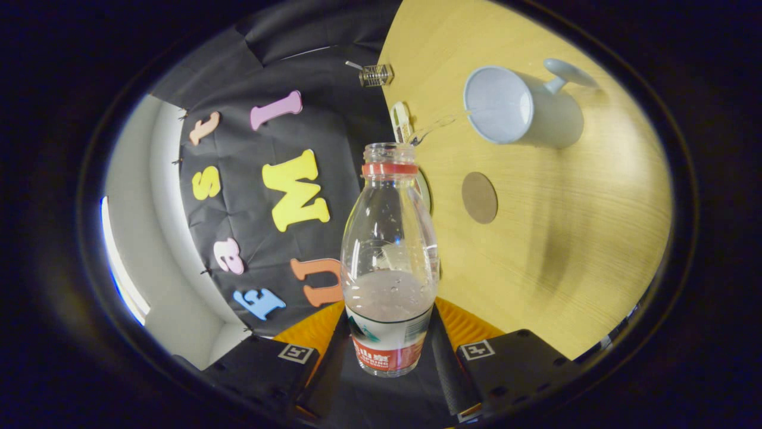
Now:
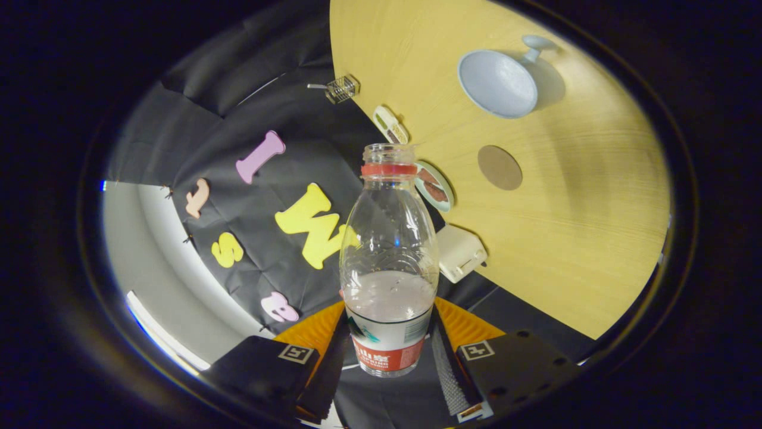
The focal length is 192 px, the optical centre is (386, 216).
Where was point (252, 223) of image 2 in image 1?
[240, 166]
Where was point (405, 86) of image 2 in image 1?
[431, 91]
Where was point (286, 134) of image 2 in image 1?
[307, 98]
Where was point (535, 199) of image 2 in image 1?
[498, 239]
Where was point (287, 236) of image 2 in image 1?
[265, 190]
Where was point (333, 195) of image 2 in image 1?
[323, 167]
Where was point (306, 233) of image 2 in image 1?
[283, 193]
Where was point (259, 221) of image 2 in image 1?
[247, 166]
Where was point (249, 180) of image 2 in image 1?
[256, 127]
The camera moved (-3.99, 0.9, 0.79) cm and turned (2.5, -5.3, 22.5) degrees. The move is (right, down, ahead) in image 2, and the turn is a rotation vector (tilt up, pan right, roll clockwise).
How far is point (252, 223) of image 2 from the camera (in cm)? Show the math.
Same point in image 1: (240, 166)
Lens distortion: too large to triangulate
Depth by eye ≈ 77.3 cm
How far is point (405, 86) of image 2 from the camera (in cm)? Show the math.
Same point in image 1: (431, 91)
Lens distortion: too large to triangulate
Depth by eye ≈ 32.4 cm
